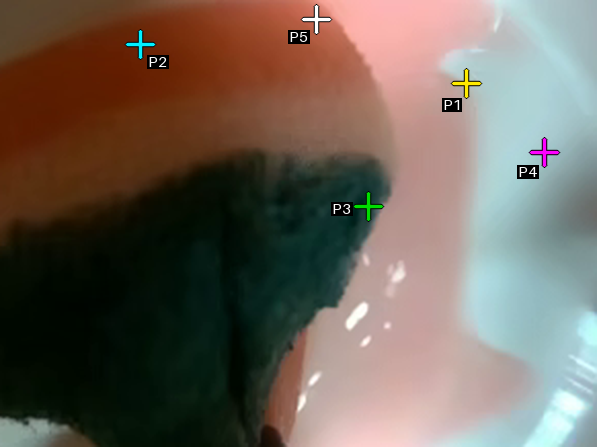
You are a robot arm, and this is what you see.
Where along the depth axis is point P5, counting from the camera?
7.7 cm
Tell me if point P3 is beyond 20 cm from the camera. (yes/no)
no
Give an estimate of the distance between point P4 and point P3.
2.8 cm
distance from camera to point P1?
8.8 cm
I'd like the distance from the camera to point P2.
7.1 cm
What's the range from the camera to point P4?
9.7 cm
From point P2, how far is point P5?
2.0 cm
